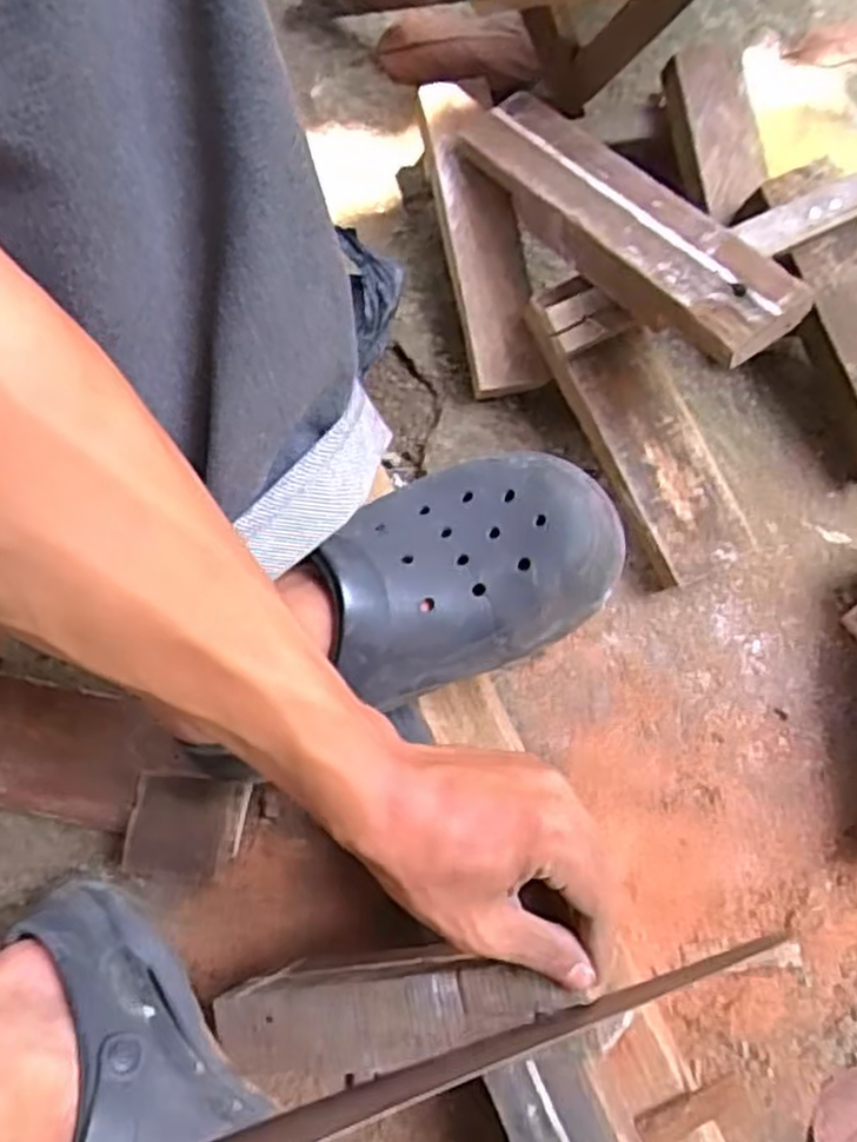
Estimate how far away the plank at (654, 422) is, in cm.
58.3
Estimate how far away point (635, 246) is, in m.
0.532
